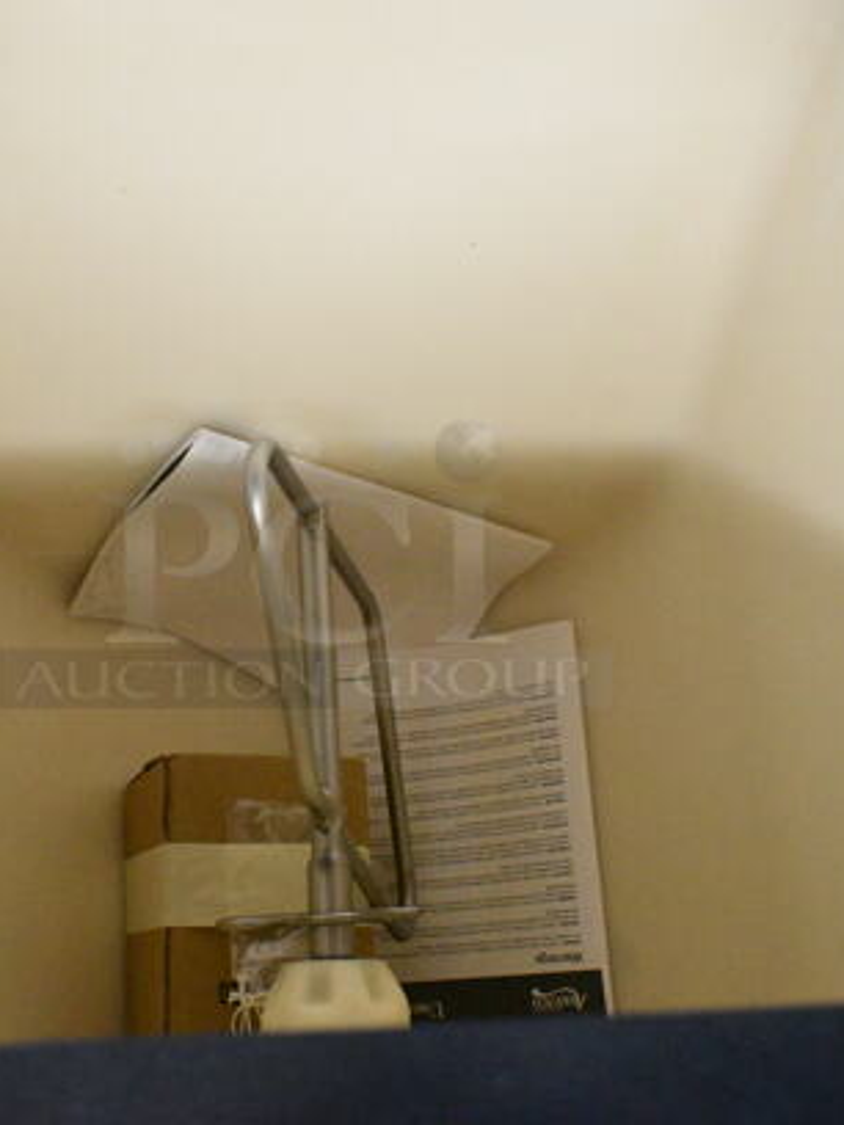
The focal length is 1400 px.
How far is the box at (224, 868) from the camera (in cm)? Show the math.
Opposite edges: (222, 754), (222, 1032)
Physical size: about 13.0 cm
Size in the image = 1032 - 754 = 278 px
Distance from the camera = focal length * physical size / size in the image = 1400 * 13.0 / 278 = 65.5 cm
